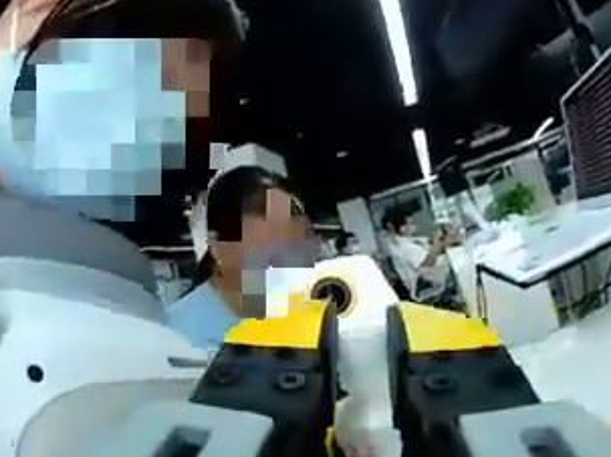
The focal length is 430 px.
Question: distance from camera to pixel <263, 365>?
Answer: 9.1 cm

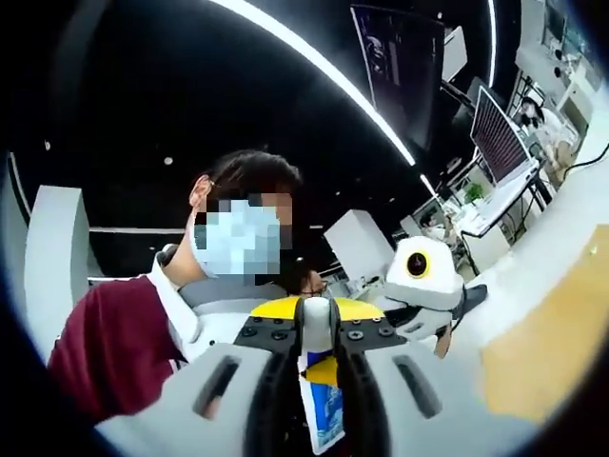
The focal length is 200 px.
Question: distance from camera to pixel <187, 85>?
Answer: 147.3 cm

